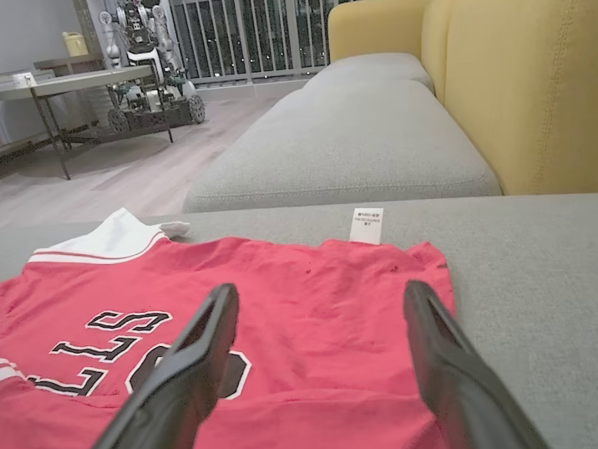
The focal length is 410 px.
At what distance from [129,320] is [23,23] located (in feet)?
11.709

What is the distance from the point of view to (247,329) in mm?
281

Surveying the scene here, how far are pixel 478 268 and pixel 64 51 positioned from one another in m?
3.848

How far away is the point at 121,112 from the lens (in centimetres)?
308.5

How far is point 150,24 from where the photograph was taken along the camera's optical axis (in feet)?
9.759

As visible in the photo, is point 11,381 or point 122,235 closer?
point 11,381

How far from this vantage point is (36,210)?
1.844 m

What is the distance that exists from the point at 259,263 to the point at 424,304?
0.258 meters

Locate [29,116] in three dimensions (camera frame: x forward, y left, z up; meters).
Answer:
(2.607, 1.647, 0.656)

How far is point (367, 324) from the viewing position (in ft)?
0.877

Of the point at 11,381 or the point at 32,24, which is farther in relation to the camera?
the point at 32,24

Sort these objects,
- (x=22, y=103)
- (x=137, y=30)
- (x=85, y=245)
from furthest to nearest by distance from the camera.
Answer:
(x=137, y=30)
(x=22, y=103)
(x=85, y=245)

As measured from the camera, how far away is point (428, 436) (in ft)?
0.579

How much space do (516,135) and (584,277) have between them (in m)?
0.405

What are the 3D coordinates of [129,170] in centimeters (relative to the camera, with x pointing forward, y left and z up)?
(223.3, 89.1, 28.3)

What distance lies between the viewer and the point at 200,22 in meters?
4.166

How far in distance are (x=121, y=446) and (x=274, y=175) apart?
0.668 meters

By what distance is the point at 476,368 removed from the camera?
7.5 centimetres

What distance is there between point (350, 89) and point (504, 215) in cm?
104.1

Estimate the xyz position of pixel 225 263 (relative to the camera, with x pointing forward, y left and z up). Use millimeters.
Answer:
(364, 64, -35)

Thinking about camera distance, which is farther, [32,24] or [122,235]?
[32,24]

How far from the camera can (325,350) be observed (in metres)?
0.253

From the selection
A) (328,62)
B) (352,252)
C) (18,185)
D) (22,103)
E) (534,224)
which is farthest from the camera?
(328,62)
